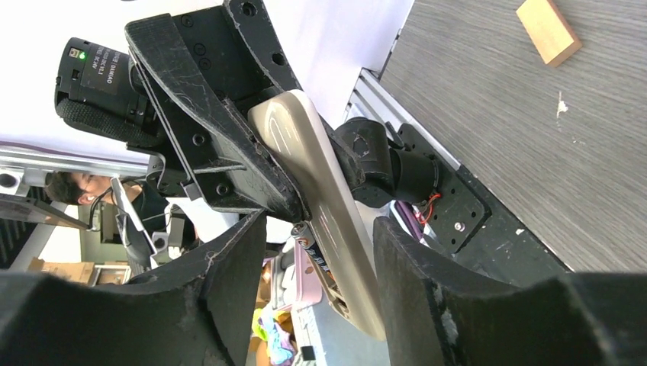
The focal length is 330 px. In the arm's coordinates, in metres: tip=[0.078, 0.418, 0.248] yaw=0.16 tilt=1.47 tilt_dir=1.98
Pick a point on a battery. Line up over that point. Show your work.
Battery: at (302, 234)
Where the gripper would land: (318, 221)
Offset right in the image ≈ -0.011 m
Offset up in the image ≈ -0.004 m
Image right, in the arm's axes = (cos(yaw), sin(yaw)) = (cos(0.16), sin(0.16)) = (0.987, 0.159)
Image up, in the arm's axes = (-sin(yaw), cos(yaw)) = (-0.159, 0.987)
Move = offset right × image right + offset up × image up = -0.011 × (0.987, 0.159) + (-0.004) × (-0.159, 0.987) = (-0.010, -0.006) m
New position = tip + move = (0.078, 0.418) + (-0.010, -0.006) = (0.068, 0.412) m
Distance to move = √((-0.010)² + (-0.006)²) = 0.012 m
Lined up already (within 0.02 m)? 0.012 < 0.02, so yes
